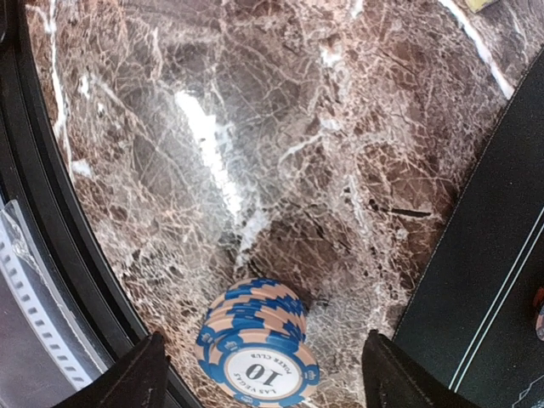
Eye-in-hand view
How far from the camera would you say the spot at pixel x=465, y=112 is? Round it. 9 cm
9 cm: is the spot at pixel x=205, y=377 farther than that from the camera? Yep
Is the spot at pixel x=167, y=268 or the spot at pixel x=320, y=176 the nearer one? The spot at pixel x=320, y=176
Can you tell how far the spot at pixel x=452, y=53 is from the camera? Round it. 9 cm
